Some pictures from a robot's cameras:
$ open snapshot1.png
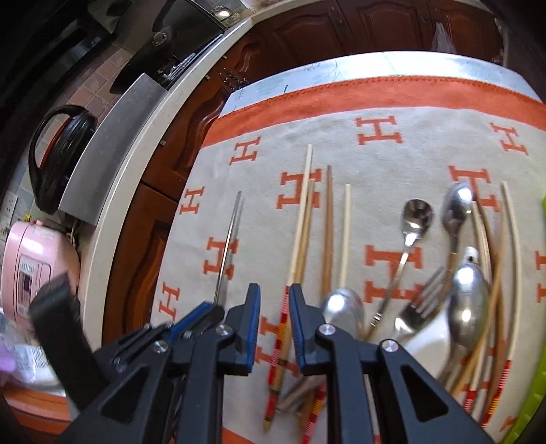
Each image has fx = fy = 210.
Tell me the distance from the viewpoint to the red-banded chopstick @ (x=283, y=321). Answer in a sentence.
The distance between the lens and the red-banded chopstick @ (x=283, y=321) is 16.5 cm.
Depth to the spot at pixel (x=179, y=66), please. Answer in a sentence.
From where the picture was taken, the spot at pixel (x=179, y=66) is about 48.2 cm away.
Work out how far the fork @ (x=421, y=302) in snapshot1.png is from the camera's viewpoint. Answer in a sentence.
From where the picture was taken, the fork @ (x=421, y=302) in snapshot1.png is about 11.8 cm away.
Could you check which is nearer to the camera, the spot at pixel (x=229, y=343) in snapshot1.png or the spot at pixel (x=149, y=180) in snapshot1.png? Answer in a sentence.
Of the spot at pixel (x=229, y=343) in snapshot1.png and the spot at pixel (x=149, y=180) in snapshot1.png, the shallower in depth is the spot at pixel (x=229, y=343) in snapshot1.png.
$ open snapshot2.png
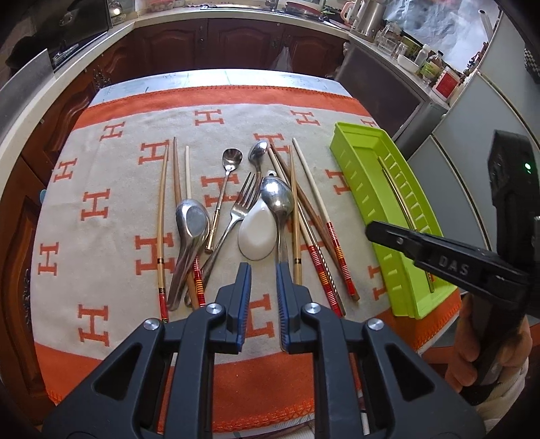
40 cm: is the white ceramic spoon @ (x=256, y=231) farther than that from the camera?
no
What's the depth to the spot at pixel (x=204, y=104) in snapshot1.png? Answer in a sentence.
From the lens, the spot at pixel (x=204, y=104) in snapshot1.png is about 42.4 cm away.
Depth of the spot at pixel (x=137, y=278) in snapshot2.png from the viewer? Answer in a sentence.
By my estimate, the spot at pixel (x=137, y=278) in snapshot2.png is 17.8 cm from the camera.
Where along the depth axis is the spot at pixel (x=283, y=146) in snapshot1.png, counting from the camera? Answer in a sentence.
The spot at pixel (x=283, y=146) in snapshot1.png has a depth from the camera of 23.7 cm.
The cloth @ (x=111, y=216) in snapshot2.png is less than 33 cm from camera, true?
yes
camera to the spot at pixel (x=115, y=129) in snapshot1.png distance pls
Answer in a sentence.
The range from the camera to the spot at pixel (x=115, y=129) in snapshot1.png is 28.2 cm.
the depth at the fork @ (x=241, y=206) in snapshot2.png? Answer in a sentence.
The fork @ (x=241, y=206) in snapshot2.png has a depth from the camera of 23.9 cm.
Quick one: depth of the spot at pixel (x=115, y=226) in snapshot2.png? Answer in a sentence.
The spot at pixel (x=115, y=226) in snapshot2.png has a depth from the camera of 19.8 cm.
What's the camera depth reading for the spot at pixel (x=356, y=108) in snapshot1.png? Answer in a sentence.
Along the camera's viewing axis, the spot at pixel (x=356, y=108) in snapshot1.png is 20.4 cm out.
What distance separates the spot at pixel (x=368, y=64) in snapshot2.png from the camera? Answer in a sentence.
In camera coordinates, the spot at pixel (x=368, y=64) in snapshot2.png has a depth of 71.5 cm.
